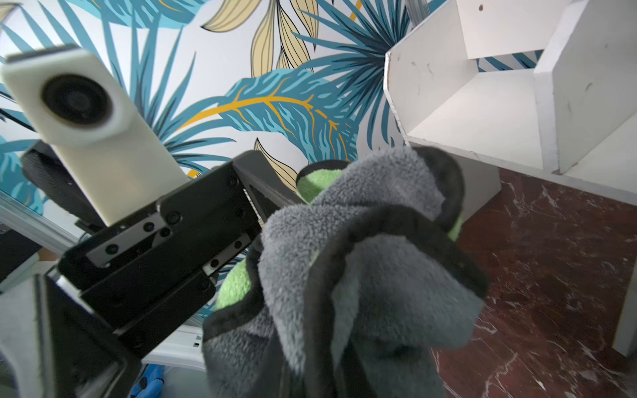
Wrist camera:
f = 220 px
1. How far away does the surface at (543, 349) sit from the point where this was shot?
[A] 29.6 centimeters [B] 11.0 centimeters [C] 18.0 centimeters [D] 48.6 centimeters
A
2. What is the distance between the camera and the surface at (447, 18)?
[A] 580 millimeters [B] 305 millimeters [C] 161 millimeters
B
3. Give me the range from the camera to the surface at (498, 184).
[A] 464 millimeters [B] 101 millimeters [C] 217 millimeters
A
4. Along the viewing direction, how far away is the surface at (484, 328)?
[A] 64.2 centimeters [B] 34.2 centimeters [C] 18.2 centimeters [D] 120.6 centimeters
B
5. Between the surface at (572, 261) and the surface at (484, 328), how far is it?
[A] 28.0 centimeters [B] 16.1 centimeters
B
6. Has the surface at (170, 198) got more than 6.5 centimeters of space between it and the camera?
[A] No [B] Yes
B
